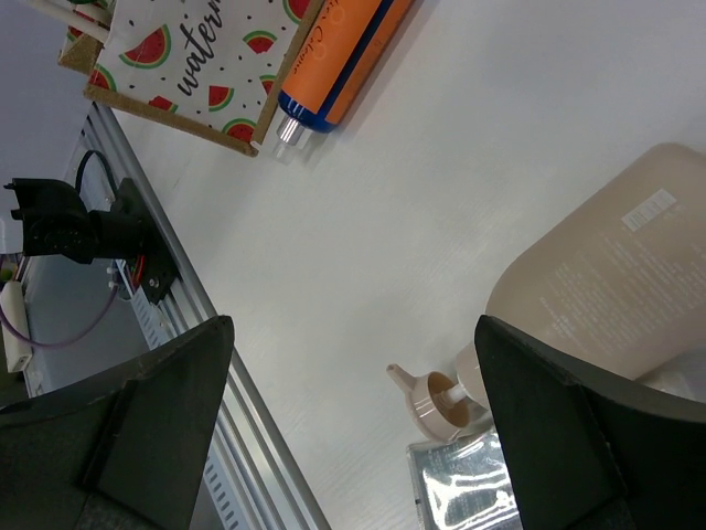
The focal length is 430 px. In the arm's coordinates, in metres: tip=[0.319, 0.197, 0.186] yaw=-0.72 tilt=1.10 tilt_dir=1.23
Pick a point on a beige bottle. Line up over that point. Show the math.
Beige bottle: at (609, 289)
Going straight down, the gripper lands at: (511, 318)
Gap right in the image ≈ 0.066 m
Gap up in the image ≈ 0.014 m
Image right, in the arm's axes = (cos(yaw), sin(yaw)) = (cos(-0.72), sin(-0.72)) = (0.752, -0.659)
Image up, in the arm's axes = (-sin(yaw), cos(yaw)) = (0.659, 0.752)
Move = gap right × image right + gap up × image up = 0.066 × (0.752, -0.659) + 0.014 × (0.659, 0.752) = (0.059, -0.033) m
New position = tip + move = (0.319, 0.197) + (0.059, -0.033) = (0.378, 0.164) m
Length of the move = √(0.059² + (-0.033)²) = 0.068 m
Lined up before moving (within 0.02 m)? 0.068 ≥ 0.02, so no
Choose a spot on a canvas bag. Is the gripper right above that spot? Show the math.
Canvas bag: at (196, 66)
Going straight down, the gripper lands at: (511, 318)
Gap right in the image ≈ -0.252 m
Gap up in the image ≈ 0.234 m
Image right, in the arm's axes = (cos(yaw), sin(yaw)) = (cos(-0.72), sin(-0.72)) = (0.752, -0.659)
Image up, in the arm's axes = (-sin(yaw), cos(yaw)) = (0.659, 0.752)
Move = gap right × image right + gap up × image up = -0.252 × (0.752, -0.659) + 0.234 × (0.659, 0.752) = (-0.035, 0.342) m
New position = tip + move = (0.319, 0.197) + (-0.035, 0.342) = (0.284, 0.539) m
Length of the move = √((-0.035)² + 0.342²) = 0.344 m
Lined up (within 0.02 m)? 0.344 ≥ 0.02, so no
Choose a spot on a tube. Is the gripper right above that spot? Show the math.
Tube: at (351, 32)
Going straight down, the gripper lands at: (511, 318)
Gap right in the image ≈ -0.095 m
Gap up in the image ≈ 0.219 m
Image right, in the arm's axes = (cos(yaw), sin(yaw)) = (cos(-0.72), sin(-0.72)) = (0.752, -0.659)
Image up, in the arm's axes = (-sin(yaw), cos(yaw)) = (0.659, 0.752)
Move = gap right × image right + gap up × image up = -0.095 × (0.752, -0.659) + 0.219 × (0.659, 0.752) = (0.073, 0.227) m
New position = tip + move = (0.319, 0.197) + (0.073, 0.227) = (0.392, 0.424) m
Length of the move = √(0.073² + 0.227²) = 0.238 m
Lined up (within 0.02 m)? 0.238 ≥ 0.02, so no
